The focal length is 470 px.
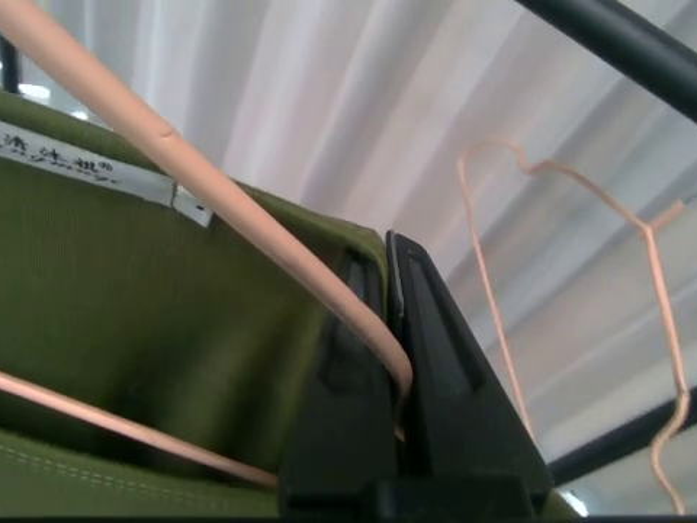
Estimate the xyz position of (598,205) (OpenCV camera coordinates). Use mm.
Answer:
(500, -112, 941)

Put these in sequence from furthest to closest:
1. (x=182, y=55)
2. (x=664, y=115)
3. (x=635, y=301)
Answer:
(x=182, y=55) → (x=635, y=301) → (x=664, y=115)

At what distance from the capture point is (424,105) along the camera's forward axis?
1024mm

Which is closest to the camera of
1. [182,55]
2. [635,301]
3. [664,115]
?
[664,115]

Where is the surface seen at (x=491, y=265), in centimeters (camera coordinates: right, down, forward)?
(33.4, 0.8, 110.6)

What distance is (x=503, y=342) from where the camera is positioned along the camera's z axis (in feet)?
3.76

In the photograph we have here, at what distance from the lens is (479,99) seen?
37.81 inches

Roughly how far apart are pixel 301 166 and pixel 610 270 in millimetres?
779

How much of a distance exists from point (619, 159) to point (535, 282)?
1.045ft

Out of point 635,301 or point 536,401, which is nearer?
point 635,301

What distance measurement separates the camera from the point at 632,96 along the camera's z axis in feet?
2.69

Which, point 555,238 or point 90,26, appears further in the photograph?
point 90,26

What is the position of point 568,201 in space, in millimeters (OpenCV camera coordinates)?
(450, -123, 966)

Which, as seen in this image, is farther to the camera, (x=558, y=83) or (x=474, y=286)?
(x=474, y=286)

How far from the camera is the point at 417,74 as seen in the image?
1002mm

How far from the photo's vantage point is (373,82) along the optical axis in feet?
3.45

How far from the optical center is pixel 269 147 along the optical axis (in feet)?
4.21

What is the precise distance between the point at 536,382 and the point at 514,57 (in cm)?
79.8

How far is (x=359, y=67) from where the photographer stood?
104.9 cm

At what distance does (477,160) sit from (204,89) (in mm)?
745

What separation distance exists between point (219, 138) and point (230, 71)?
0.675ft

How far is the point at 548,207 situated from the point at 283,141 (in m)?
0.68

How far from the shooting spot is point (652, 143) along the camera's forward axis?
0.85m
